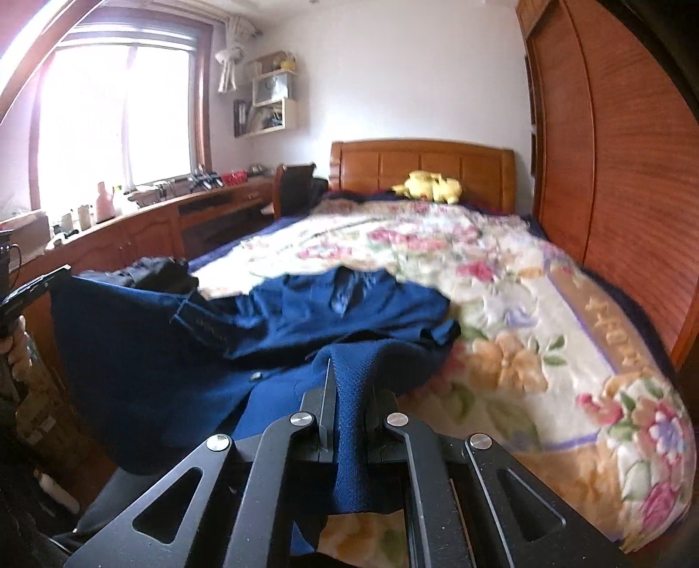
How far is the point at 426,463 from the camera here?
0.062 metres

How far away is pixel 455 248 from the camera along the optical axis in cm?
95.2

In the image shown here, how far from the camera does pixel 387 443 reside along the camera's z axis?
0.078 metres

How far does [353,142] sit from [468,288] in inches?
70.35

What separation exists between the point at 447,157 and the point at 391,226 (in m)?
0.952

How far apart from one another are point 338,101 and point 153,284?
207.7cm

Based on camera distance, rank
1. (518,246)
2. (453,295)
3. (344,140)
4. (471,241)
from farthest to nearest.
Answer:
(344,140), (471,241), (518,246), (453,295)

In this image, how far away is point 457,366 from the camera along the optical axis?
0.393m

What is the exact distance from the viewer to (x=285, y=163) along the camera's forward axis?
88.18 inches

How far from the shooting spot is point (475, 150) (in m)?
1.615

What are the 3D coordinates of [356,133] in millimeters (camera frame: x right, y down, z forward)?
(72, -1350, 1919)

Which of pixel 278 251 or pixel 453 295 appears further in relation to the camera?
pixel 278 251

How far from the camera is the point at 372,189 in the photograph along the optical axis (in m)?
1.968

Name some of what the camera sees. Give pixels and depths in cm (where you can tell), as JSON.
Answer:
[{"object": "blue garment", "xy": [306, 315]}, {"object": "blanket", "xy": [524, 328], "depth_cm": 47.2}]

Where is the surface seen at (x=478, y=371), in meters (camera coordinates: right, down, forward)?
(0.205, 0.115, 0.381)

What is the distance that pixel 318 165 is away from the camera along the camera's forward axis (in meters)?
2.156

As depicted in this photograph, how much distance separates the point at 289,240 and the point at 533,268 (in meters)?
0.926

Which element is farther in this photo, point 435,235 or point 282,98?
point 282,98
